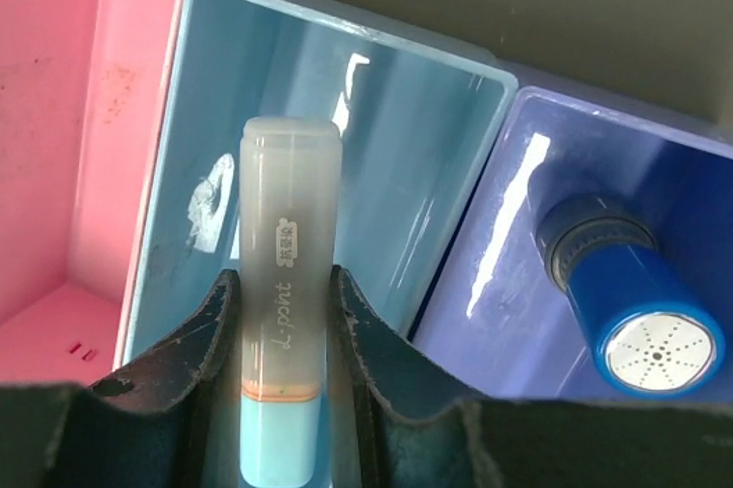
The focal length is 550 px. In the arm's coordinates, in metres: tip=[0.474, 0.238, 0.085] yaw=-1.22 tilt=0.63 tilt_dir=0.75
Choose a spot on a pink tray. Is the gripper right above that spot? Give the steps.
Pink tray: pixel (52, 0)
Going straight down, the gripper lands at: (290, 280)
Offset right in the picture ≈ -0.093 m
Offset up in the picture ≈ 0.075 m
Picture right, in the arm's axes = (cos(yaw), sin(yaw)) = (cos(-1.22), sin(-1.22)) = (0.344, -0.939)
Picture up, in the arm's axes = (-sin(yaw), cos(yaw)) = (0.939, 0.344)
Move = offset right × picture right + offset up × picture up = -0.093 × (0.344, -0.939) + 0.075 × (0.939, 0.344) = (0.038, 0.113) m
New position = tip + move = (0.474, 0.238) + (0.038, 0.113) = (0.512, 0.351) m
Distance to move = √(0.038² + 0.113²) = 0.119 m
Lined up (within 0.02 m)? 0.119 ≥ 0.02, so no
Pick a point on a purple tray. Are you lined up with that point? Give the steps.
Purple tray: pixel (500, 327)
Going straight down, the gripper lands at: (290, 280)
Offset right in the picture ≈ 0.063 m
Offset up in the picture ≈ -0.038 m
Picture right, in the arm's axes = (cos(yaw), sin(yaw)) = (cos(-1.22), sin(-1.22)) = (0.344, -0.939)
Picture up, in the arm's axes = (-sin(yaw), cos(yaw)) = (0.939, 0.344)
Move = offset right × picture right + offset up × picture up = 0.063 × (0.344, -0.939) + (-0.038) × (0.939, 0.344) = (-0.014, -0.072) m
New position = tip + move = (0.474, 0.238) + (-0.014, -0.072) = (0.460, 0.166) m
Distance to move = √((-0.014)² + (-0.072)²) = 0.073 m
Lined up (within 0.02 m)? 0.073 ≥ 0.02, so no
